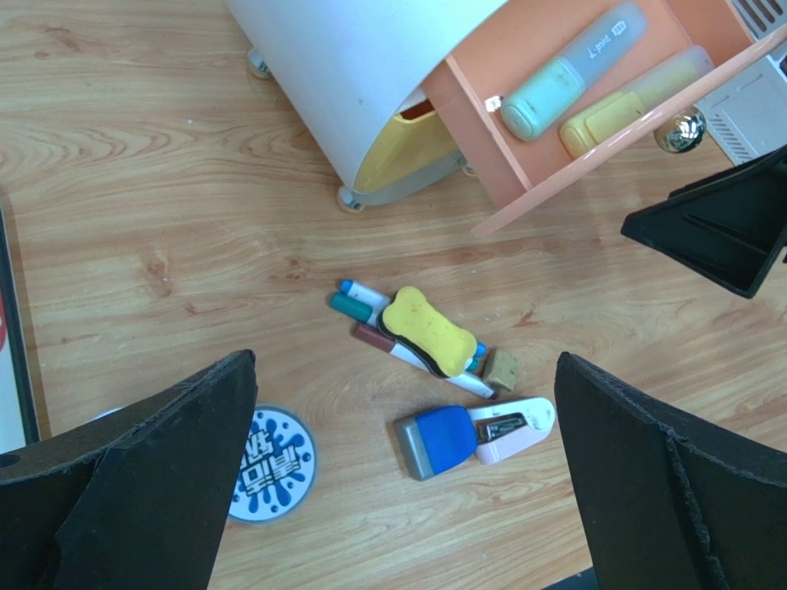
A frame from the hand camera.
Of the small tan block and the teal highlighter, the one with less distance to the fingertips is the teal highlighter.
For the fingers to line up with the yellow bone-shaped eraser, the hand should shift 16mm to the right.
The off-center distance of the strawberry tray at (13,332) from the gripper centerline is 233mm to the left.
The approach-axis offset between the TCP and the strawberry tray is 102mm.
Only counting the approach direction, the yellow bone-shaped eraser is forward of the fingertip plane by 148mm.
